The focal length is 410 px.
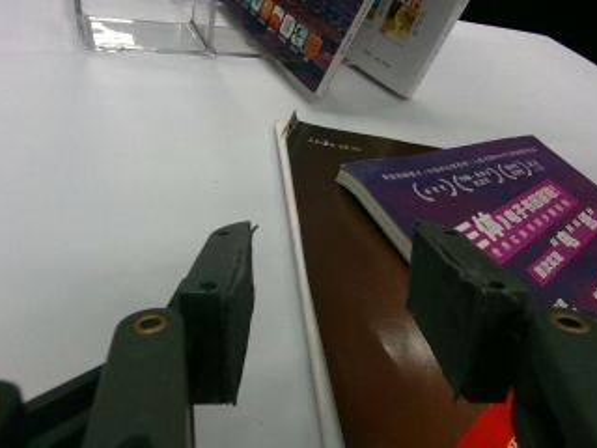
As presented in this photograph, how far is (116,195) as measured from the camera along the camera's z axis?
0.567 feet

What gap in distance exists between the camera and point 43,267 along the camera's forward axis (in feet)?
0.462

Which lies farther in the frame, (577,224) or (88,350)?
(577,224)

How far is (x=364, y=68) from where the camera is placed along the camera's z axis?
32.5 centimetres

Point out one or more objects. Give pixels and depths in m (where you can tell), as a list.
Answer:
- purple book (521, 215): 0.223 m
- clear stand (146, 28)

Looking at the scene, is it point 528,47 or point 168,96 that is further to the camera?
point 528,47

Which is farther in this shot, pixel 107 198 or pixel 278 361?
pixel 107 198

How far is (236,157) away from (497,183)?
0.504 feet

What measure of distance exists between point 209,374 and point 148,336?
15 mm

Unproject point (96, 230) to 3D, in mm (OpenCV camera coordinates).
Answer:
(-79, 3, 158)

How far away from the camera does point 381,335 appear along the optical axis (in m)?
0.152

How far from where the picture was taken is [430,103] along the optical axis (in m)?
0.325

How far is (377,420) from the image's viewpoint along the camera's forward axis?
0.129 m

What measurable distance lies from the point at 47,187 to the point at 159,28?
6.90 inches

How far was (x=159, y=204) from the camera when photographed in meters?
0.176

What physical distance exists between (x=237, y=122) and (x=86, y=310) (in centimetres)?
14.0

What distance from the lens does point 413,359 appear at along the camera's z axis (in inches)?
5.84

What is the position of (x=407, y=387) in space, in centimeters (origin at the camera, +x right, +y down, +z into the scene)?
(3.8, 5.7, 14.0)
